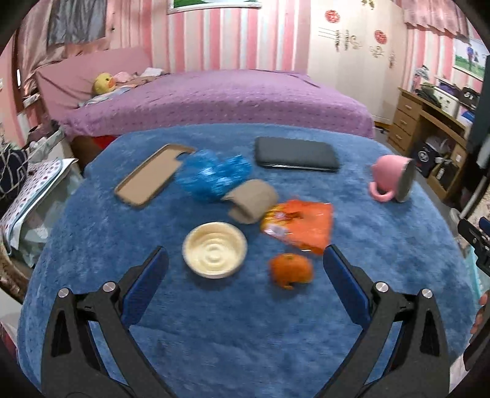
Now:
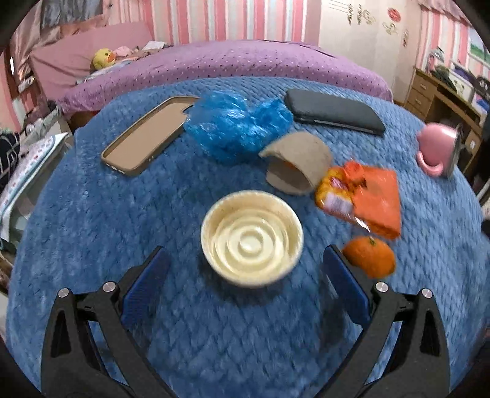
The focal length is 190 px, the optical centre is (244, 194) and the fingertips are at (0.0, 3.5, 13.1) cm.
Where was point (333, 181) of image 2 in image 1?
[275, 214]
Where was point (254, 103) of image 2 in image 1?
[228, 153]
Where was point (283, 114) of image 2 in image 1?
[244, 167]
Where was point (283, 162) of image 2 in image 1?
[236, 204]
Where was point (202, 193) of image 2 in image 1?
[187, 222]
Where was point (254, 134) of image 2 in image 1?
[221, 184]
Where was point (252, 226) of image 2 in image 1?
[215, 244]
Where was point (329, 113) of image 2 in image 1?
[288, 158]
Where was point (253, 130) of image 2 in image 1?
[221, 181]
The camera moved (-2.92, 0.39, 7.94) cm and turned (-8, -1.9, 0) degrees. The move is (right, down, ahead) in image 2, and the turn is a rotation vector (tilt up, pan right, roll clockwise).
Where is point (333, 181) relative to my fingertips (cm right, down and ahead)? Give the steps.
Same point in image 1: (275, 214)
Lens distortion: too large to triangulate
Depth by eye: about 14.5 cm
Right of the camera: about 7.3 cm
Down from the camera: about -1.1 cm
From the fingertips = (right, down, depth) - fingertips = (7.3, -1.1, 14.5) - (0.0, 3.5, 13.1) = (7.3, -4.6, 1.4) cm
Between the fingers? no
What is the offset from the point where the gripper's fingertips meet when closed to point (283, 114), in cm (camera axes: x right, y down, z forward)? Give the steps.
Same point in image 1: (244, 167)
Lens distortion: too large to triangulate
Depth by eye: about 16.2 cm
Right of the camera: about 3.5 cm
Down from the camera: about -7.4 cm
From the fingertips = (right, down, depth) - fingertips = (3.5, -7.4, 16.2) - (0.0, 3.5, 13.1) = (3.5, -10.9, 3.1) cm
Between the fingers? no
